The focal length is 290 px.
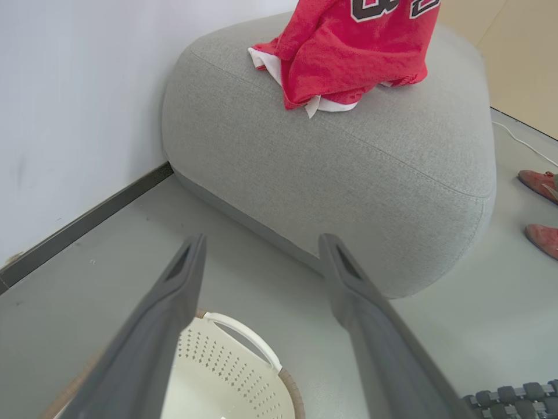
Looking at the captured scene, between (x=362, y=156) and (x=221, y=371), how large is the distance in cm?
36.3

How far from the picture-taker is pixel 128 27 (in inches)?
15.52

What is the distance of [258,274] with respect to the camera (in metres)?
0.59

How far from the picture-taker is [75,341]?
1.397 feet

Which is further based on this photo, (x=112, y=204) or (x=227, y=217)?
(x=227, y=217)

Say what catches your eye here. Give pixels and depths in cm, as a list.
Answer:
- dark baseboard (71, 232): 51.6 cm
- clothing (356, 59): 35.5 cm
- seat (332, 174): 40.6 cm
- pale wall (13, 116): 32.8 cm
- basket (223, 373): 41.1 cm

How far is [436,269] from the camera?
428mm

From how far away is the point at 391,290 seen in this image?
1.594 feet

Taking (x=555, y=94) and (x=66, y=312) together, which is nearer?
(x=66, y=312)

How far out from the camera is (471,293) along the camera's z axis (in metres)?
0.71

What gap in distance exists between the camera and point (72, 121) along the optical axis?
0.40 m

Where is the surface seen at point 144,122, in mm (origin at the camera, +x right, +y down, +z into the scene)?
(-259, -167, 534)

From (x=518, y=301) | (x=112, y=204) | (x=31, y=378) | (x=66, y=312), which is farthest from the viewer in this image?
(x=518, y=301)

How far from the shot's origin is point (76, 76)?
1.215 ft

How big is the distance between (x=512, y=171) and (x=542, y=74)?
2.408ft

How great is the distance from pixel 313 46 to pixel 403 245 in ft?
0.98

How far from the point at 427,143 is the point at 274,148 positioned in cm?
20.8

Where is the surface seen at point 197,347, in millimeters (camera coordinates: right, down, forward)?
(-113, 192, 395)
